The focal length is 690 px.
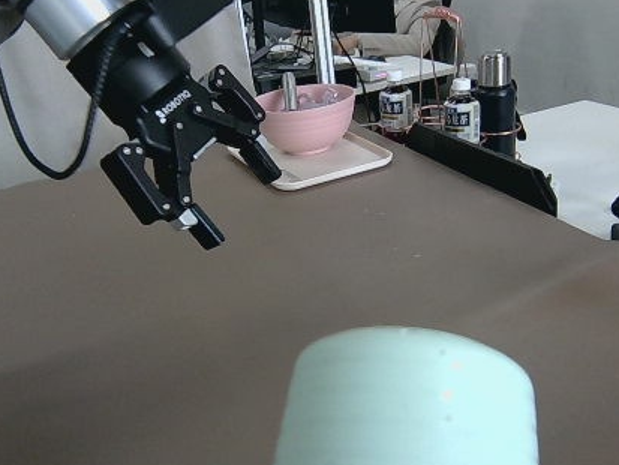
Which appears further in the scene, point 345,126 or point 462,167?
point 345,126

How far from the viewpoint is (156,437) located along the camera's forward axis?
613 mm

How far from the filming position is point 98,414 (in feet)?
2.13

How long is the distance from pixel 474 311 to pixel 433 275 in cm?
10.1

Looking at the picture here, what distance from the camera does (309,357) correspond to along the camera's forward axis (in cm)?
15.0

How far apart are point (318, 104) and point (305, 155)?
0.694 ft

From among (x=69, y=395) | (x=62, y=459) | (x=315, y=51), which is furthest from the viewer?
(x=315, y=51)

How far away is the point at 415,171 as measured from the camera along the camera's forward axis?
124.6cm

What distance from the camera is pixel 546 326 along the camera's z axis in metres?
0.72

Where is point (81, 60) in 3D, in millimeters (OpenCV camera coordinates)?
(-162, -122, 497)

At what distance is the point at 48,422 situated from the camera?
0.65 m

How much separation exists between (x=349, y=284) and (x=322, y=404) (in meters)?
0.72

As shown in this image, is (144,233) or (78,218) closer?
(144,233)

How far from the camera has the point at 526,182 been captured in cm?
103.7

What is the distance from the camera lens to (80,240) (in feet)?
3.50

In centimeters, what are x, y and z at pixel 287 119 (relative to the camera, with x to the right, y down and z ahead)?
(-4.0, -20.4, 124.4)

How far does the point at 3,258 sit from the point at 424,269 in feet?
2.01

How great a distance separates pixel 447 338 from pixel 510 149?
3.852 feet

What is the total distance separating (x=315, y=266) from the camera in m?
0.91

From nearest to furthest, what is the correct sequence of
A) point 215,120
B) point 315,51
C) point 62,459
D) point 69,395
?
point 215,120, point 62,459, point 69,395, point 315,51

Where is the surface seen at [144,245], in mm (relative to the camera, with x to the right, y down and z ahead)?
(-243, 19, 1033)

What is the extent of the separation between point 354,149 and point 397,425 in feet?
4.07

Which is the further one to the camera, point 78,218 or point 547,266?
point 78,218
